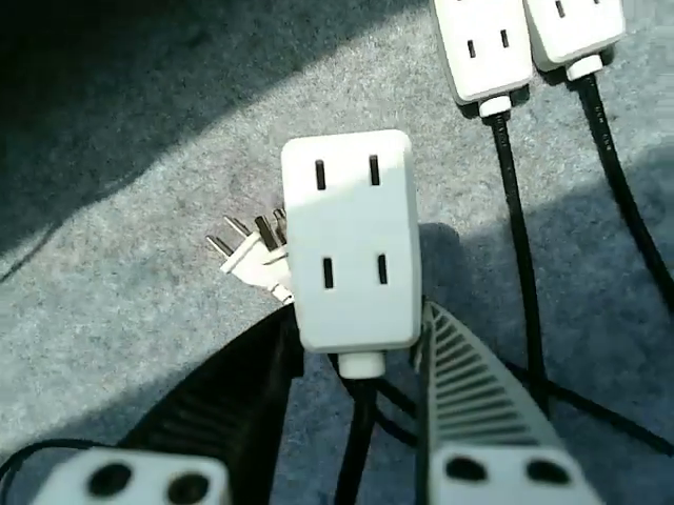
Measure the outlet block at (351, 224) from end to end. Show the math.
Actual span ≈ 5.4 cm
Endpoints: (343, 133), (363, 353)
Apparent span = sqrt((363 - 343)^2 + (353 - 133)^2) = 221 px
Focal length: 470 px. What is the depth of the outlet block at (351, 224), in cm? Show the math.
Depth = focal length * actual span / apparent span = 470 * 5.4 / 221 = 11.5 cm
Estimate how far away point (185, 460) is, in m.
0.076
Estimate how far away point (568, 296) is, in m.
0.196
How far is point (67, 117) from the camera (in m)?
0.223
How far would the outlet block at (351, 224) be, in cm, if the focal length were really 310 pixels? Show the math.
Depth = focal length * actual span / apparent span = 310 * 5.4 / 221 = 7.6 cm
